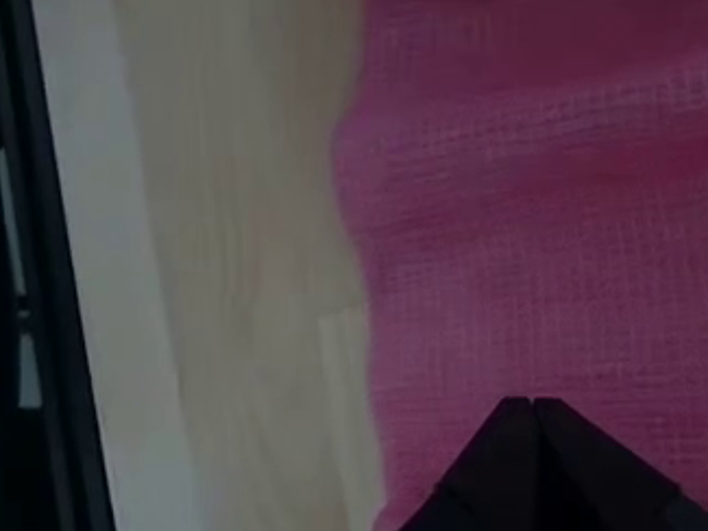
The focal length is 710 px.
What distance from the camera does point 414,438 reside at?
14.4 cm

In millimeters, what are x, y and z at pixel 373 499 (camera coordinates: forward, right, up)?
(152, 5, -51)

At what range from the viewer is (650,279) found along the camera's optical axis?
12.1 centimetres

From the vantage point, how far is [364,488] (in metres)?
0.154

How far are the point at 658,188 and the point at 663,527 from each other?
0.248ft

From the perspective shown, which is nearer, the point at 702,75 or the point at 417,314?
the point at 702,75

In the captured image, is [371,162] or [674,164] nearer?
[674,164]

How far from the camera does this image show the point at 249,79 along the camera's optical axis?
179 mm

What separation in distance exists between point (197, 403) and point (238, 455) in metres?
0.018

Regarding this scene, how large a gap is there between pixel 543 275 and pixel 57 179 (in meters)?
0.147

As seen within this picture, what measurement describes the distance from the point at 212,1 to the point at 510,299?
0.110 meters

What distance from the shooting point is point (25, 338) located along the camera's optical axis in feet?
0.720

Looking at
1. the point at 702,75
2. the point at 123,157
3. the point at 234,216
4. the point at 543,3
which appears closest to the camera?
the point at 702,75

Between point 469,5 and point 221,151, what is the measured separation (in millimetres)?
72

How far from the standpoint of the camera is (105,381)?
0.199 metres

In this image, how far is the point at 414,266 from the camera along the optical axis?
0.485ft

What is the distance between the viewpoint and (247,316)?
17.5 cm

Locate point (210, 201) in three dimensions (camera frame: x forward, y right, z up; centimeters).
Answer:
(18.4, -3.4, 1.6)

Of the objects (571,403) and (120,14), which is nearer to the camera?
(571,403)

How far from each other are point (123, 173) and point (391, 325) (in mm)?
92

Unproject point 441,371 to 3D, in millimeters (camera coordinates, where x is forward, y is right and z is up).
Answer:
(141, 18, -21)

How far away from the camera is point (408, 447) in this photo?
0.145 m

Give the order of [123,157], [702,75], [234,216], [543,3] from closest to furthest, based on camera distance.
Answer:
[702,75] → [543,3] → [234,216] → [123,157]
